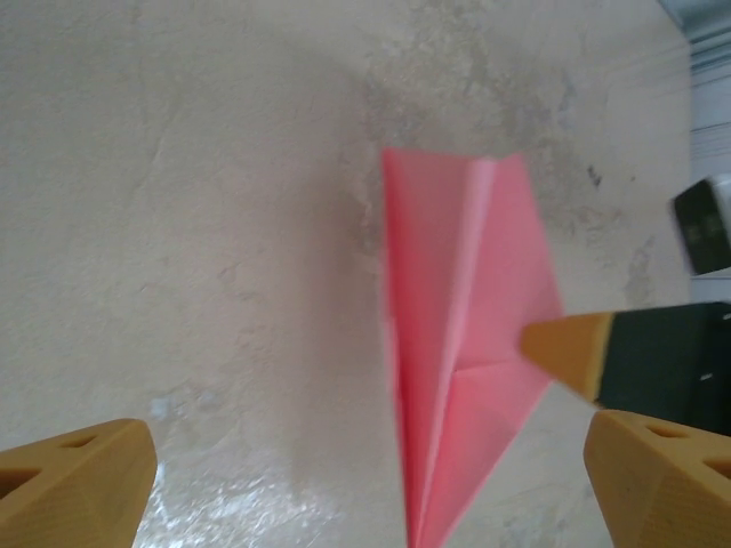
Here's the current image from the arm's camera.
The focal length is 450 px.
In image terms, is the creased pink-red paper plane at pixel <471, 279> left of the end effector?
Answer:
No
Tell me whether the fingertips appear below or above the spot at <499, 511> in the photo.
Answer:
Above
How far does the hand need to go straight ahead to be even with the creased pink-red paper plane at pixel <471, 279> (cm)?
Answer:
About 10.3 centimeters
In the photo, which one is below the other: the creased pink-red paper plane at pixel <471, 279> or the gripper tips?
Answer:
The gripper tips
